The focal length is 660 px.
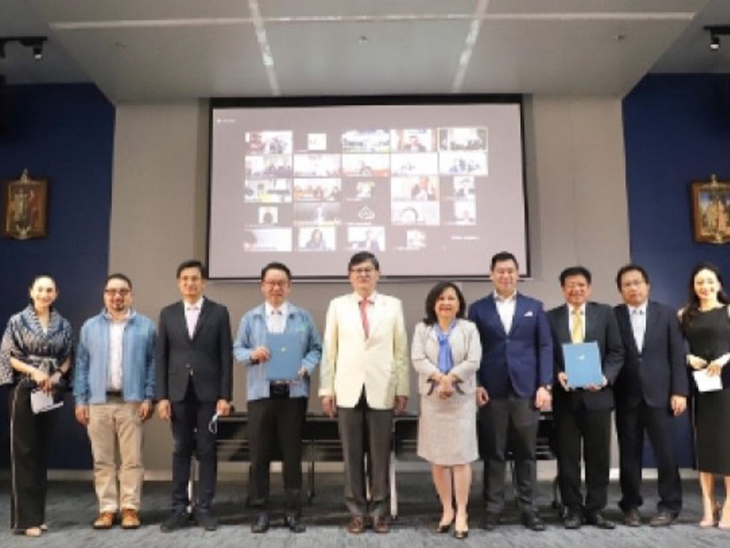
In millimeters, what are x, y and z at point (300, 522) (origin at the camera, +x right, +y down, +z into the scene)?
(-385, 1489, 3930)

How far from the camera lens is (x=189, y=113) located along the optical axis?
19.7 ft

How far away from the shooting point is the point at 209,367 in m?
3.86

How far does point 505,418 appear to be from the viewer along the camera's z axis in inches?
149

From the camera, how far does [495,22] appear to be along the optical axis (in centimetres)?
469

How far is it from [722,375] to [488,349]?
54.3 inches

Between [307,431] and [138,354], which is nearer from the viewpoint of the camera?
[138,354]

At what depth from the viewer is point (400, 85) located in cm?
574

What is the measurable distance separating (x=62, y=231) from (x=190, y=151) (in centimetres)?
144

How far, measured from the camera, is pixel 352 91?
5869mm

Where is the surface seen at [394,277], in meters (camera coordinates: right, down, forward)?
(0.26, 0.03, 5.74)

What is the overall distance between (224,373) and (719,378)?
2896mm

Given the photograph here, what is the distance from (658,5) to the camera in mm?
4488

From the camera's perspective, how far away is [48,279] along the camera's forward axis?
3839 mm

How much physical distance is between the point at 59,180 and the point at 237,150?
69.9 inches

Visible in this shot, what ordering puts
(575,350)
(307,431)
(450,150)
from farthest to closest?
(450,150) → (307,431) → (575,350)

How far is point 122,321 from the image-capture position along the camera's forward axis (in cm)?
402

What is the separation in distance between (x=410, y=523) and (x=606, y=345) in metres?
1.58

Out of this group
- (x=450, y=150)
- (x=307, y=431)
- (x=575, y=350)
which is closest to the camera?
(x=575, y=350)

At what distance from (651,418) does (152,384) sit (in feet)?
9.74

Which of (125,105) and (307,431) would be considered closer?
(307,431)

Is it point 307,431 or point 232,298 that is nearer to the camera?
point 307,431

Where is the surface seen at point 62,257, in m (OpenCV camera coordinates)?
(-2.80, -0.16, 6.10)
